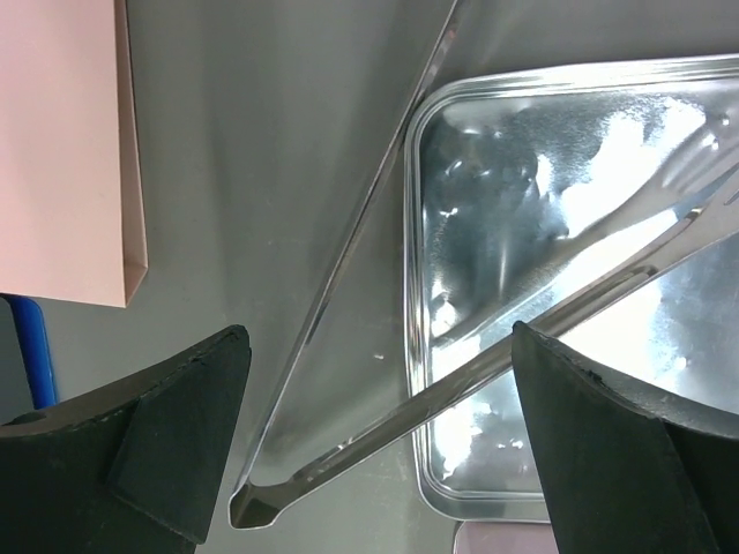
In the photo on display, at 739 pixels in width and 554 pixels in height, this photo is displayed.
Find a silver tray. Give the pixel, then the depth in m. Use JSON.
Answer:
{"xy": [422, 289], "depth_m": 0.181}

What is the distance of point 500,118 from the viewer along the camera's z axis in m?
0.16

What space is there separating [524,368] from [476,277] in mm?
50

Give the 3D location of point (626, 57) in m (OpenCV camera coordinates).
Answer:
(0.083, -0.073, 0.147)

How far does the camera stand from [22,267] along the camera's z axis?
17.5 cm

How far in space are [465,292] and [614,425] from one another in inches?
3.90

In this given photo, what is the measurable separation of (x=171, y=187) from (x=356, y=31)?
9.1cm

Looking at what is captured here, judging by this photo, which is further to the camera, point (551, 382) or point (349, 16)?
point (349, 16)

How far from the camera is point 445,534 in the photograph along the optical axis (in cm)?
22.3

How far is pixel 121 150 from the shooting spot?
0.534ft

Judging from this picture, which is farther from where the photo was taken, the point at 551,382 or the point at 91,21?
the point at 91,21

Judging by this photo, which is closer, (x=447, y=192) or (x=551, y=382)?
(x=551, y=382)

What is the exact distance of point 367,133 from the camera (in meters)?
0.16

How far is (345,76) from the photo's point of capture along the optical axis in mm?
157

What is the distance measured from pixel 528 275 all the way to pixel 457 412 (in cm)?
6.9

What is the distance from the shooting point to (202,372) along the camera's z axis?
0.366 ft

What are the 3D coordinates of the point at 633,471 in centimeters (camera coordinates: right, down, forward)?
(4.5, 3.4, 7.7)

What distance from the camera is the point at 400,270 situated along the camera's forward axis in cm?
17.9
